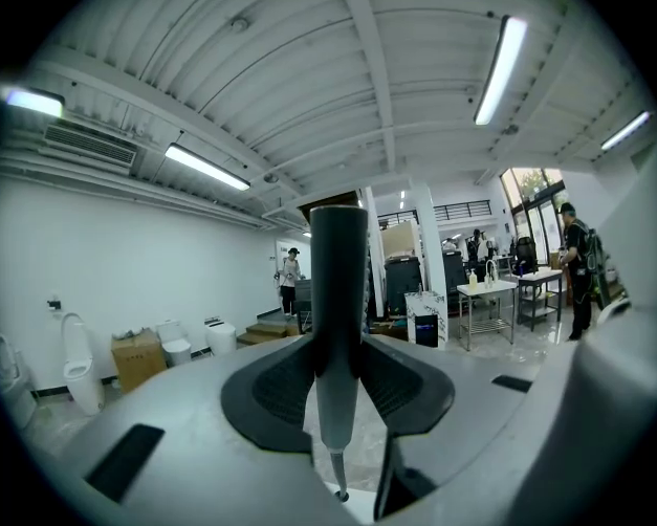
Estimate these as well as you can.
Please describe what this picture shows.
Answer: A wide-angle view shows a large white room with toilets along the left wall, people standing in the background, tables on the right, and a dark cylindrical tool in the foreground.
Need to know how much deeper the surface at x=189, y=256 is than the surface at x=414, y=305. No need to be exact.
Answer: It's 0.5 m deeper.
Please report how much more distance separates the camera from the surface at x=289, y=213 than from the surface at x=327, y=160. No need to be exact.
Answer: The gap is 1.5 m.
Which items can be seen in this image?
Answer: Toilets, a cardboard box, tables, people, ceiling lights, a dark cylindrical tool
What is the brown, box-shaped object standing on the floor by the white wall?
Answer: A cardboard box
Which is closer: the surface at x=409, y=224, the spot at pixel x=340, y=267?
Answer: Looks like the spot at pixel x=340, y=267.
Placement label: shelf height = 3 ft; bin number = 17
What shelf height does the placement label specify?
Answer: 3 ft
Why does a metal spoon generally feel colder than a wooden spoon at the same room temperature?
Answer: Metal conducts heat away from the hand more quickly than wood does.
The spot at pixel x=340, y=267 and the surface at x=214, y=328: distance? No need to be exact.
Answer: Estimated: 3.1 m.
